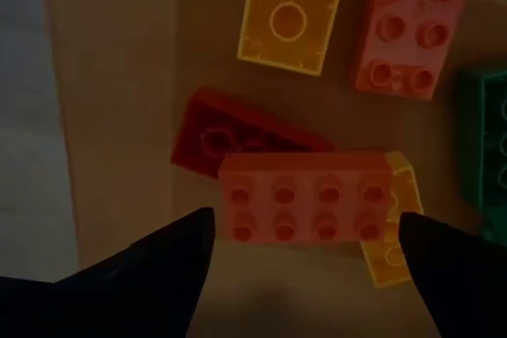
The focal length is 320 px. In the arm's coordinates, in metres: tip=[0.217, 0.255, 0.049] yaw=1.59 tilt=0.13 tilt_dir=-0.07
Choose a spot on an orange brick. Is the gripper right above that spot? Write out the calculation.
Orange brick: at (307, 198)
Spot straight below the gripper: (309, 203)
Error right in the image ~ 0.000 m
Error up in the image ~ 0.002 m
Image right, in the arm's axes = (cos(yaw), sin(yaw)) = (cos(1.59), sin(1.59)) = (-0.019, 1.000)
Image up, in the arm's axes = (-sin(yaw), cos(yaw)) = (-1.000, -0.019)
Move = error right * image right + error up * image up = 0.000 * (-0.019, 1.000) + 0.002 * (-1.000, -0.019) = (-0.002, 0.000) m
Target = tip + move = (0.217, 0.255) + (-0.002, 0.000) = (0.215, 0.255) m
Length of the move = sqrt((-0.002)**2 + 0.000**2) = 0.002 m
Lined up (within 0.02 m)? 0.002 < 0.02, so yes
